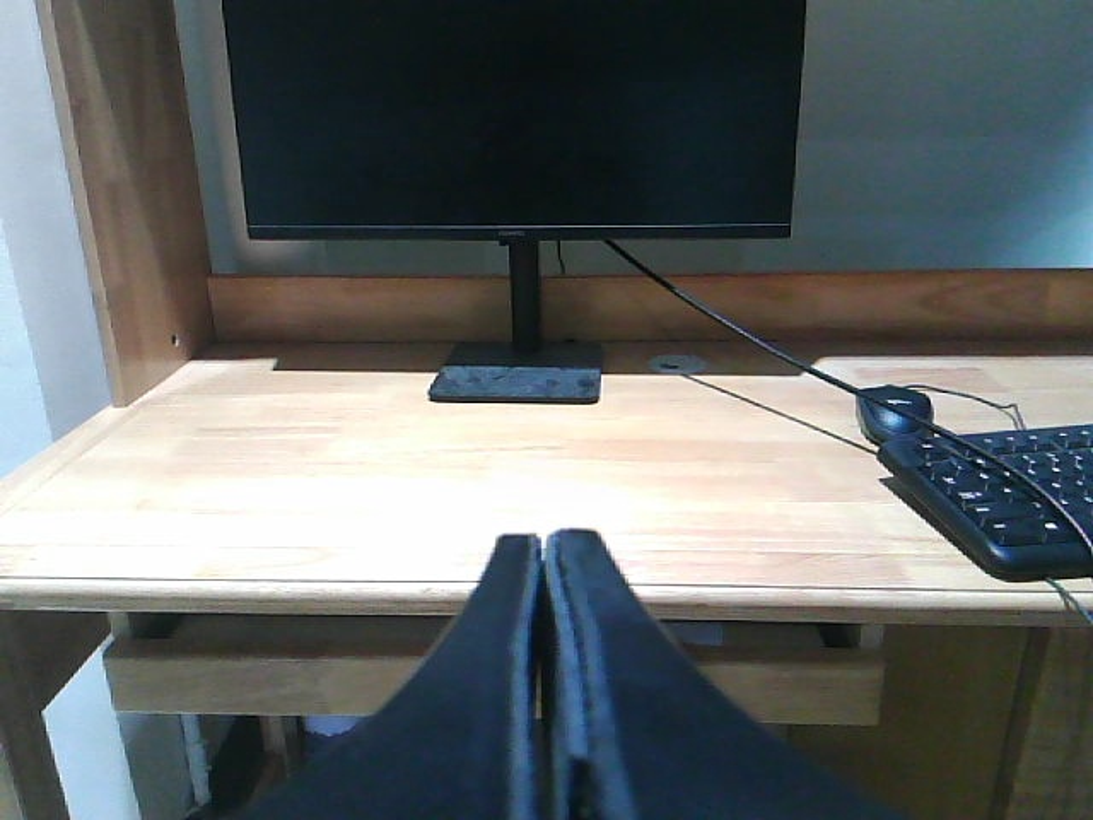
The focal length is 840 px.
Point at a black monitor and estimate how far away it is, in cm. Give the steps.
Position in the image: (514, 111)
Opposite edges: (245, 201), (791, 201)
Apparent span = 791 - 245 = 546 px
True span ≈ 53.9 cm
Depth = focal length × true span / apparent span = 840 × 53.9 / 546 = 82.9 cm
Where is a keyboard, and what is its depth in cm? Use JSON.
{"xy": [1008, 496], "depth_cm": 59.2}
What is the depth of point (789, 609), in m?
0.538
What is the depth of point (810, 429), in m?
0.778
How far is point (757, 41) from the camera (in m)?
0.785
